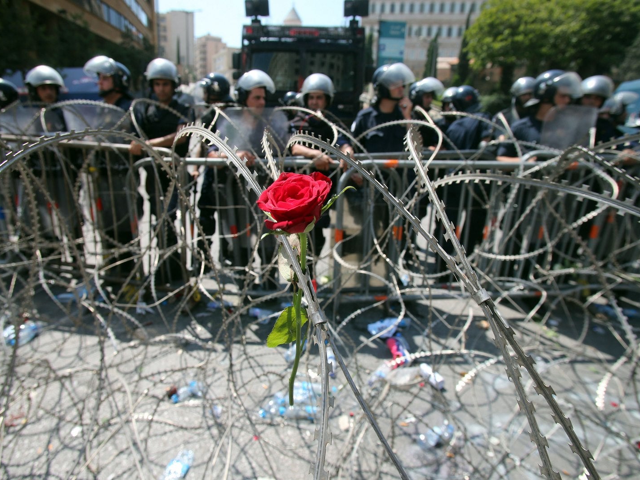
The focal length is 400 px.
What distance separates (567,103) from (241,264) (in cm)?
369

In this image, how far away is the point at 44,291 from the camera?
3792 mm

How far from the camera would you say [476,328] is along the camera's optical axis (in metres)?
3.57

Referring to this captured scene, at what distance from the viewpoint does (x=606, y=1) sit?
29.4 m

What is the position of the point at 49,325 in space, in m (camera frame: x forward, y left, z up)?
(3.22, 2.23, -0.71)

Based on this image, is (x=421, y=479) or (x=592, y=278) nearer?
(x=421, y=479)

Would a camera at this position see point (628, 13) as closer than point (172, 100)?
No

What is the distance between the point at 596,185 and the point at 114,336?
14.9ft

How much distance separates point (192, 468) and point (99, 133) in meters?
1.70

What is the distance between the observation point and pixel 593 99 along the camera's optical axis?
14.9 ft

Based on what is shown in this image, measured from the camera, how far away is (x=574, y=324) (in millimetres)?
3667

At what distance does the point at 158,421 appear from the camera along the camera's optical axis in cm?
231

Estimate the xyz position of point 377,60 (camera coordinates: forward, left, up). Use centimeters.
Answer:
(1617, -227, 717)

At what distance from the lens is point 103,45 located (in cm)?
2750

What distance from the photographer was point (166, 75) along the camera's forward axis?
3929mm

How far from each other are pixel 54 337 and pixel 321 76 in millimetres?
3296

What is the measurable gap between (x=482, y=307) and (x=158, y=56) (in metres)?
40.6

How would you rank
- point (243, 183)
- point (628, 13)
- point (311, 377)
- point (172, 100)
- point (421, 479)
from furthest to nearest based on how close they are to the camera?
point (628, 13)
point (172, 100)
point (243, 183)
point (311, 377)
point (421, 479)

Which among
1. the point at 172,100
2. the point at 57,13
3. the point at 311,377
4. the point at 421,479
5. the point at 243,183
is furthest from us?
the point at 57,13

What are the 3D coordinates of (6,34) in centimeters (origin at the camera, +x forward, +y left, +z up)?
(1324, 1062, 696)

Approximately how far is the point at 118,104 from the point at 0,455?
346 centimetres

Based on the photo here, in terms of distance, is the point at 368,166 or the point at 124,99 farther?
the point at 124,99

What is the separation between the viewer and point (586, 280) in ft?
13.3
